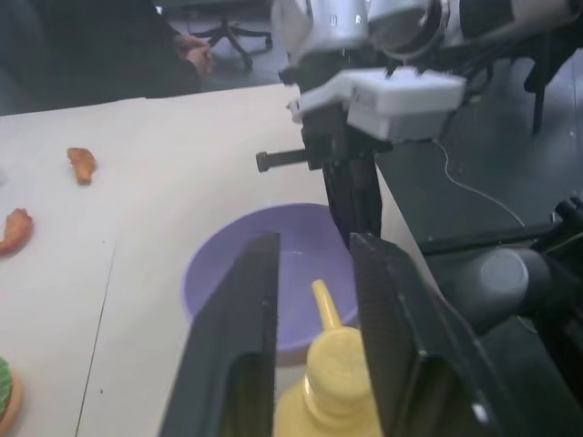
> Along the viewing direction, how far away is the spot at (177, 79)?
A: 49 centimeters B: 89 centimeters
B
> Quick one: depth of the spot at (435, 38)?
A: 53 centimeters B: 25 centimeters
B
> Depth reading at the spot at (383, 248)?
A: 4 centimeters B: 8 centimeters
B
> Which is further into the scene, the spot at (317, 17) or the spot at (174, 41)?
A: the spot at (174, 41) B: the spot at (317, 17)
A
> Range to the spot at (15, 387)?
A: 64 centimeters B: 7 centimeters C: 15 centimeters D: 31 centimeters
D
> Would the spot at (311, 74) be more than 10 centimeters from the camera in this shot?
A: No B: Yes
B
